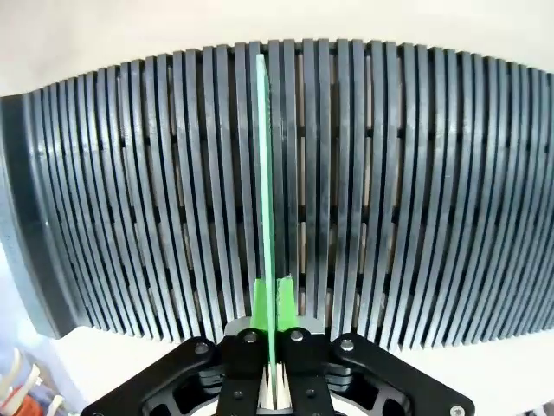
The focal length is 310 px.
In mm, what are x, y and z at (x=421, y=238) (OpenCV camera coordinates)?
(80, 14, 160)

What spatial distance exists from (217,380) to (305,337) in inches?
1.37

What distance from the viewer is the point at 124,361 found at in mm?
232

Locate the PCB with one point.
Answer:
[264, 165]

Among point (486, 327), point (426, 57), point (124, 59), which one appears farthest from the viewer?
point (486, 327)

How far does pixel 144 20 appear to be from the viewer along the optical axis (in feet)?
0.475

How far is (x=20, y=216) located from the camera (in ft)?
0.506

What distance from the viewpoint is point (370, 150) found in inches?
5.89

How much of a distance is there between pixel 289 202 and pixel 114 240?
0.349 ft

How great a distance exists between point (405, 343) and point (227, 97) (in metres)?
0.184

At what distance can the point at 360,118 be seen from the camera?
0.141 m

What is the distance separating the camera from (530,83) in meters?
0.119

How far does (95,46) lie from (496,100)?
0.761ft

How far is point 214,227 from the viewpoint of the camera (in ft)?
0.550

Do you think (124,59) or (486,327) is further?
(486,327)

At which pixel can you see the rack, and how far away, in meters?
(415, 191), 0.148 meters

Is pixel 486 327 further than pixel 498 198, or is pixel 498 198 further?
pixel 486 327

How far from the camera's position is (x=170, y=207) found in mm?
161

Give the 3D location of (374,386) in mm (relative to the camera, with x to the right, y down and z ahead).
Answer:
(31, 55, 86)
